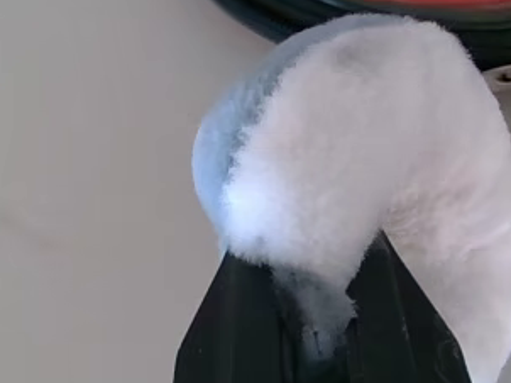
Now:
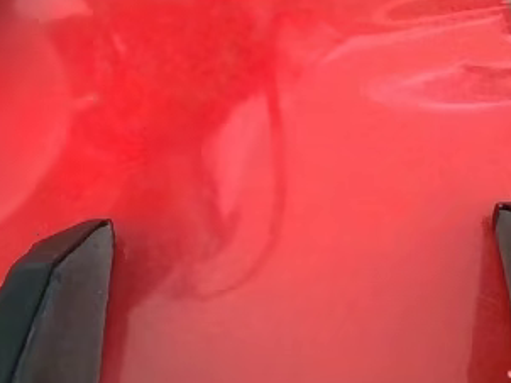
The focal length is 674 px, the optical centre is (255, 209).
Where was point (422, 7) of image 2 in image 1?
out of view
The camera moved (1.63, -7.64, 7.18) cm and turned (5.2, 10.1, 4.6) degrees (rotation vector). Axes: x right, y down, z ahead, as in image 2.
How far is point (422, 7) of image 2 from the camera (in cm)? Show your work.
Same point in image 1: out of view, so can't triangulate
Depth ≈ 16.8 cm
